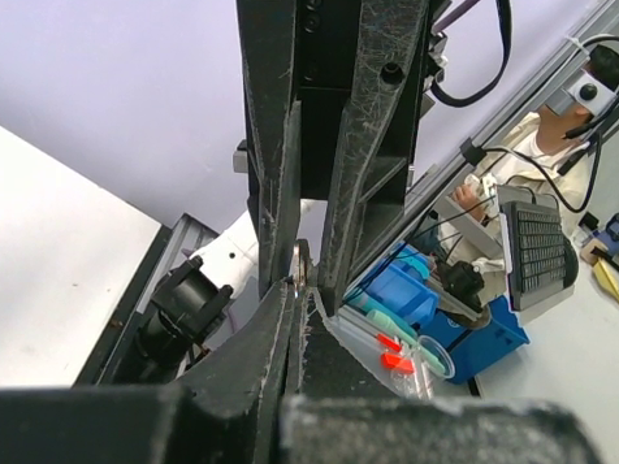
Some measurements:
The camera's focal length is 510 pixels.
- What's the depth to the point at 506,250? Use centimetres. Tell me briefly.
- The distance from the camera to the point at 506,250 is 66.0 cm.
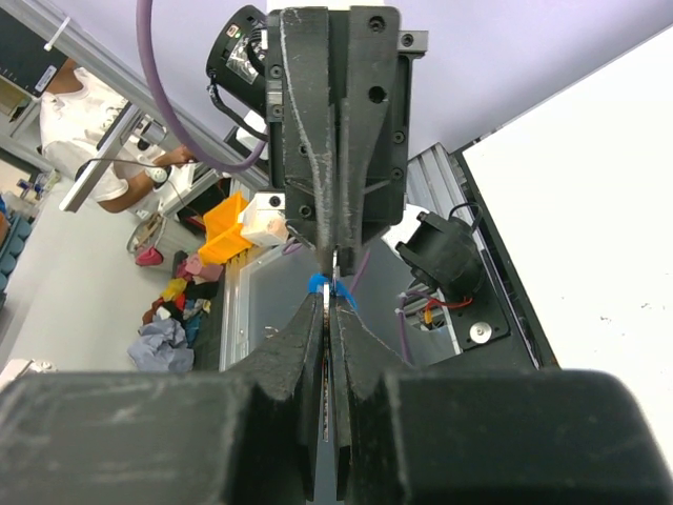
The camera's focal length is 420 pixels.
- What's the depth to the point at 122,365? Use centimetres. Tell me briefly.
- The distance from the camera to the point at 122,365 is 222.2 cm.
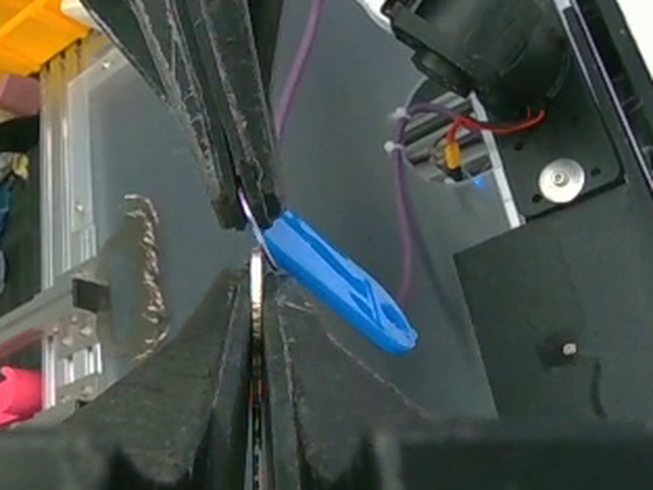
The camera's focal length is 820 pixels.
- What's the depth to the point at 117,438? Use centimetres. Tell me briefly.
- The distance from the camera to the point at 117,438 is 7.5 cm.
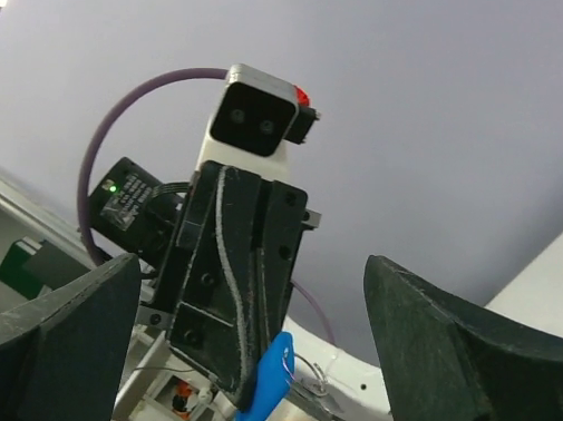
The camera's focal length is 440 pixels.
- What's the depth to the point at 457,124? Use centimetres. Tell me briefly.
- The distance from the camera to the point at 457,124 is 67.7 cm.
